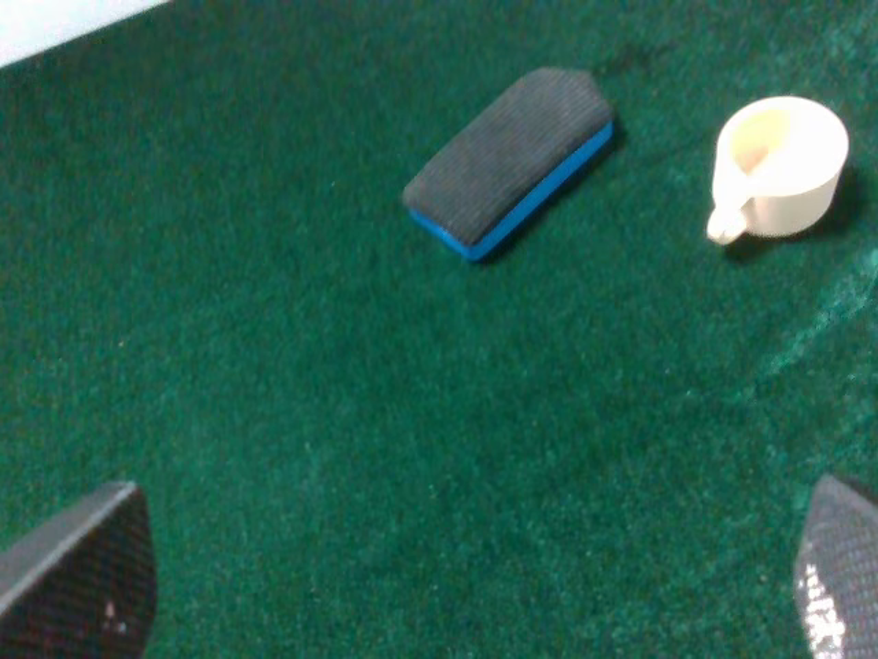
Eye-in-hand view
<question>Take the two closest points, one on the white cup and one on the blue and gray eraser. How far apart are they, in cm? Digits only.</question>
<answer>6</answer>
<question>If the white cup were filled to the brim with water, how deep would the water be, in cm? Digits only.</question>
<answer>3</answer>
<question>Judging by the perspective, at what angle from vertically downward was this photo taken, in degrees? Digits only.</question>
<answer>31</answer>
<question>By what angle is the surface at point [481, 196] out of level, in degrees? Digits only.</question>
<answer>5</answer>
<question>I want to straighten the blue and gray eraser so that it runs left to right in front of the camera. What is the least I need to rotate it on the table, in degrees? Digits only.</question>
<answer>44</answer>
